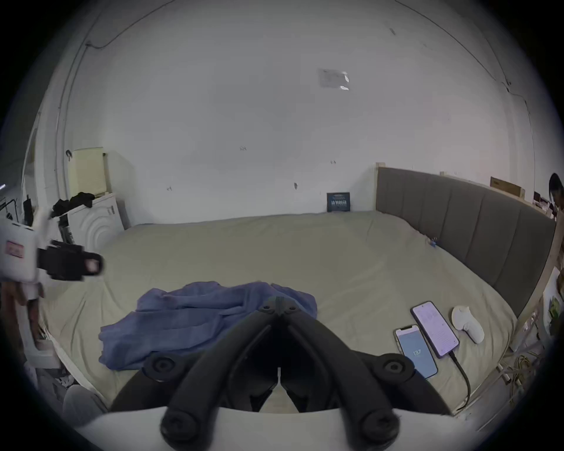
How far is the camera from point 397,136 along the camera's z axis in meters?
0.98

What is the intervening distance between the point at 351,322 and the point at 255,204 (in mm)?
983

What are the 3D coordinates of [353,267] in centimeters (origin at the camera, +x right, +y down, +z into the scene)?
(23.1, 13.6, 49.8)

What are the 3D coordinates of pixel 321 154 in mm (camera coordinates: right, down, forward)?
(270, -485, 1049)

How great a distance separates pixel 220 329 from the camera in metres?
0.31

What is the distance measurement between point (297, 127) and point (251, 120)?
1.008ft

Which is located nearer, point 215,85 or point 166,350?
point 166,350

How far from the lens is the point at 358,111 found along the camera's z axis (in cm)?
92.7

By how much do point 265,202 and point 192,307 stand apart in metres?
0.89

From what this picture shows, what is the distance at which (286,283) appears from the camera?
47.1 cm

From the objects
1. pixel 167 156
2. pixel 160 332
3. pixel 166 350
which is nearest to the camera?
pixel 166 350

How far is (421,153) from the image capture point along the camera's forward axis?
101.1 centimetres

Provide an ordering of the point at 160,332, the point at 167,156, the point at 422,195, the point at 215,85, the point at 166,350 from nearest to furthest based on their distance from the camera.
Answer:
1. the point at 166,350
2. the point at 160,332
3. the point at 422,195
4. the point at 215,85
5. the point at 167,156

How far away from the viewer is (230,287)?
45.8 centimetres

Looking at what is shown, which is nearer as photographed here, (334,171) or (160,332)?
(160,332)

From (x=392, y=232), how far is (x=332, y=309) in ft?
1.68

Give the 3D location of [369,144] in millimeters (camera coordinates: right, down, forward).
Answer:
(635, -589, 1015)

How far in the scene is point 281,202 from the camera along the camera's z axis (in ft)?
3.82

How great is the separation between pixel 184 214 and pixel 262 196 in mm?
649

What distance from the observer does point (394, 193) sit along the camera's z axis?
83.1cm

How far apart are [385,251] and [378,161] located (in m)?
0.84

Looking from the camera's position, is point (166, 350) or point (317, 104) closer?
point (166, 350)

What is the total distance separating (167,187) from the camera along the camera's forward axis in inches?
43.09
